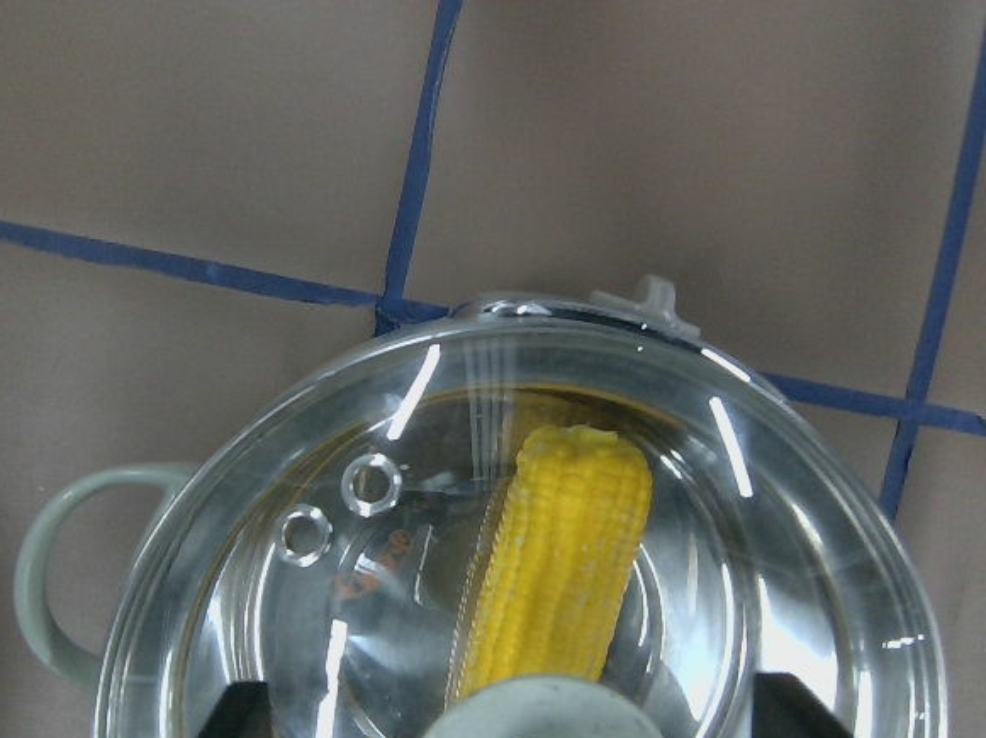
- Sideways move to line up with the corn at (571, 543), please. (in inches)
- 1.1 inches to the right
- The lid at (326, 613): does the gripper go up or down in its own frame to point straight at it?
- down
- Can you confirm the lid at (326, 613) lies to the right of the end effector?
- nope
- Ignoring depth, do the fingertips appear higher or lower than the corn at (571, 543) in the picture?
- lower
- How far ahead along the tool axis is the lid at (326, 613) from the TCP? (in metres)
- around 0.137 metres
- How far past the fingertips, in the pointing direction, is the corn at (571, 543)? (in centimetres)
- around 10.3 centimetres
